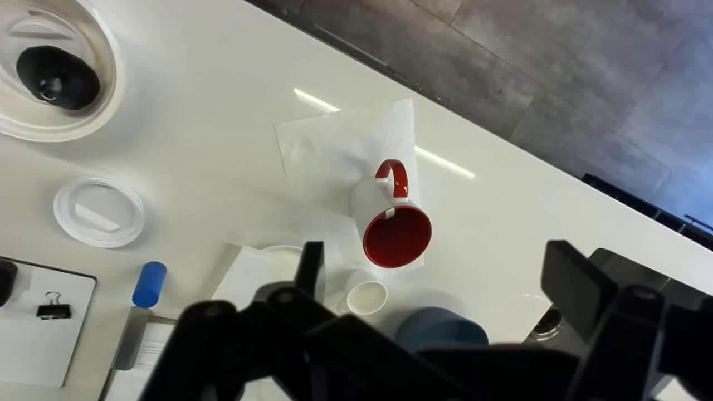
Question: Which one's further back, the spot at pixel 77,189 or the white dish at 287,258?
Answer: Between the spot at pixel 77,189 and the white dish at 287,258, the greater distance from the camera belongs to the white dish at 287,258.

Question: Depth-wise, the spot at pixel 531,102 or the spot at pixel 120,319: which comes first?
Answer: Between the spot at pixel 531,102 and the spot at pixel 120,319, the lens is nearest to the spot at pixel 120,319.

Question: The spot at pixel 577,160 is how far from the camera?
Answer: The spot at pixel 577,160 sits 163.7 cm from the camera.

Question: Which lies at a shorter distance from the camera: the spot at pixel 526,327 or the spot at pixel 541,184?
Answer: Of the spot at pixel 541,184 and the spot at pixel 526,327, the one nearer the lens is the spot at pixel 541,184.

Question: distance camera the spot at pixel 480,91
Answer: Measured from the camera, the spot at pixel 480,91 is 141.7 cm away.

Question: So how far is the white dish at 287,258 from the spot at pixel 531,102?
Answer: The real-world distance between the white dish at 287,258 and the spot at pixel 531,102 is approximately 123.1 cm.

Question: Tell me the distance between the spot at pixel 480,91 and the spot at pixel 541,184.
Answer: A straight line from the spot at pixel 480,91 to the spot at pixel 541,184 would be 86.2 cm long.

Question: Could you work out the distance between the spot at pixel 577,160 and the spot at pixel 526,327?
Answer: The direct distance between the spot at pixel 577,160 and the spot at pixel 526,327 works out to 108.8 cm.

